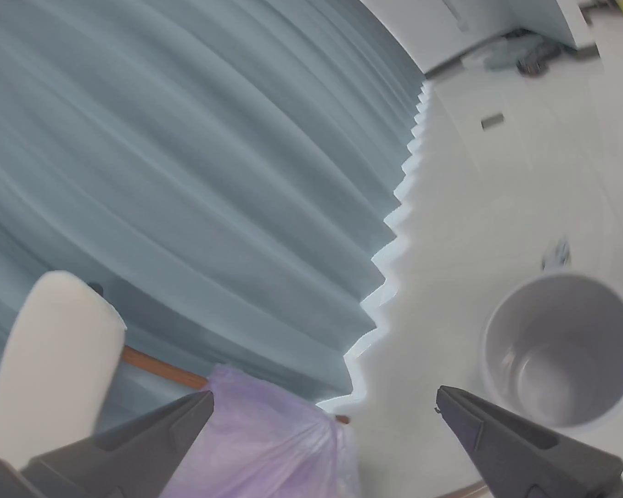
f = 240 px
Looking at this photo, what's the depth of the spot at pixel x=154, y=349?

Approximately 37.6 cm.

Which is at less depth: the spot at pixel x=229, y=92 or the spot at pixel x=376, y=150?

The nearer one is the spot at pixel x=229, y=92.

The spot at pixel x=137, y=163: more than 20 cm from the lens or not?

Yes

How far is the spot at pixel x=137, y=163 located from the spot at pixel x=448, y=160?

Just about 119.5 cm.

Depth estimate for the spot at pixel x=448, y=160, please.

That's 101.9 cm.

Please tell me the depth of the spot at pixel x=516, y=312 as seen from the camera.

I'd say 27.0 cm.

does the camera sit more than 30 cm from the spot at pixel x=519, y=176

Yes

